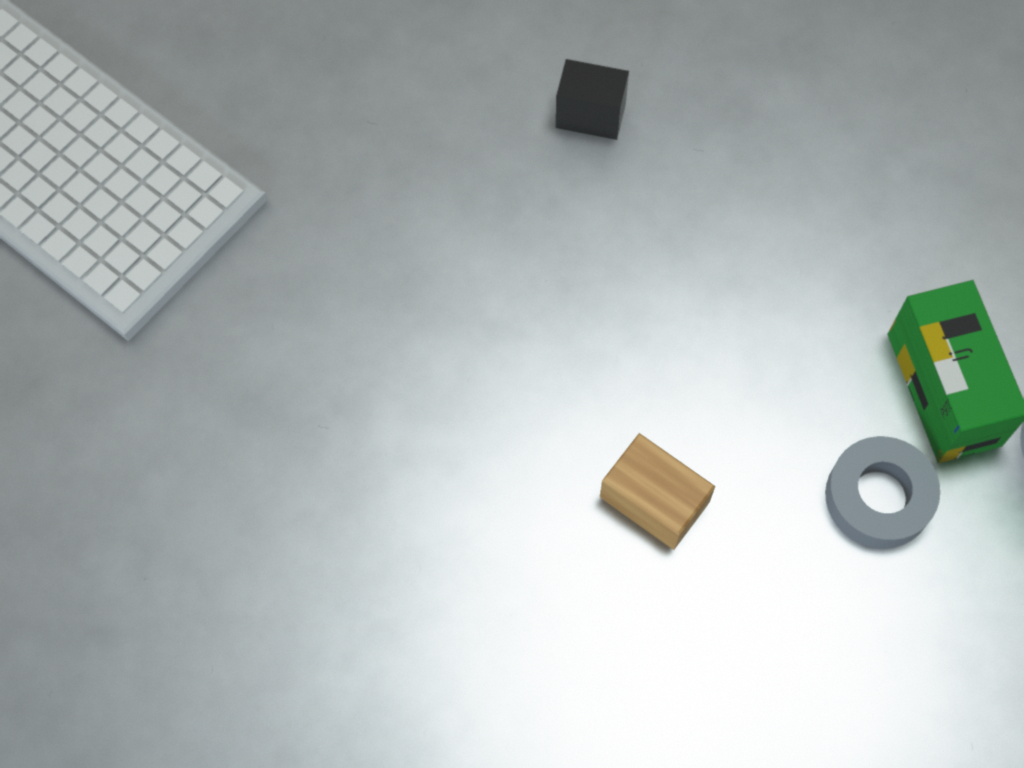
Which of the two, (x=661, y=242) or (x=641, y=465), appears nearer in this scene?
(x=641, y=465)

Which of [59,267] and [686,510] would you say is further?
[59,267]

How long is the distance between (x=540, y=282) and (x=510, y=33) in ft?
0.63

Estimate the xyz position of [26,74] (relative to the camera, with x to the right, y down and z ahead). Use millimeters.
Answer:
(-325, -207, 1021)

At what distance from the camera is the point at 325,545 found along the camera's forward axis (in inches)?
35.97

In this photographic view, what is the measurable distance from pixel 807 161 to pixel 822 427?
187 mm

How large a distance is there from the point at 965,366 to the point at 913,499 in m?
0.08

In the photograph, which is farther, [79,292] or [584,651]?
[79,292]

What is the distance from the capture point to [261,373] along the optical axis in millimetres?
956

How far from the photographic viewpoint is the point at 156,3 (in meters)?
1.06

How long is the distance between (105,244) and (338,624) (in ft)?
0.95

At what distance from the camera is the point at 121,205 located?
98.3 cm

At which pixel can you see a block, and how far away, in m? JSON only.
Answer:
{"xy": [591, 99], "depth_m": 0.981}

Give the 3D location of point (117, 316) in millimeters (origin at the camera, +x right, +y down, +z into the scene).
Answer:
(-247, -42, 957)

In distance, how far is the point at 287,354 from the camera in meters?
0.96

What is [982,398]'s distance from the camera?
0.88 m

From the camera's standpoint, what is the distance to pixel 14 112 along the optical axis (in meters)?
1.01

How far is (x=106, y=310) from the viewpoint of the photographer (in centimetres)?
95.8
